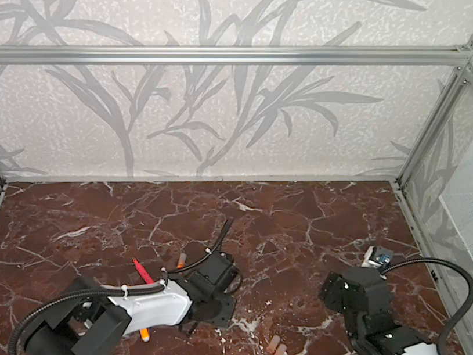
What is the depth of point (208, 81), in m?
1.049
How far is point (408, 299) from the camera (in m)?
1.001
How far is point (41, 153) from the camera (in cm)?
120.6
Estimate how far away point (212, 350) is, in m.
0.918
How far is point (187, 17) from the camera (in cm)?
92.6
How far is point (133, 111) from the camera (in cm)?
110.8
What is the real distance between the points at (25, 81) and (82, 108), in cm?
14.6
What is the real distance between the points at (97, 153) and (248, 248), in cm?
50.2
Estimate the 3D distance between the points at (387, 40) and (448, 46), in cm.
14.1
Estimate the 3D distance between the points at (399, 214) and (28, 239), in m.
0.994
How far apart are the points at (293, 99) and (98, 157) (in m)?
0.555
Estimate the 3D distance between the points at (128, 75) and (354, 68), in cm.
54.4
